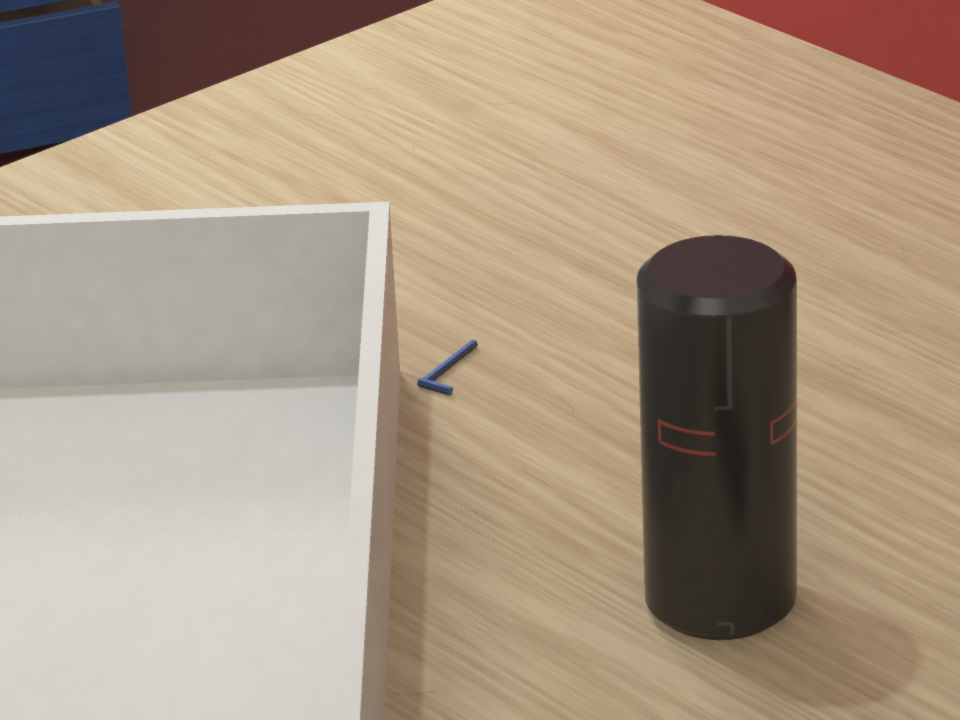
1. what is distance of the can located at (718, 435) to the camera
roughly 3.8 feet
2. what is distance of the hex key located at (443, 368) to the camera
roughly 4.5 feet
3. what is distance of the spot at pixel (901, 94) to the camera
roughly 5.2 feet
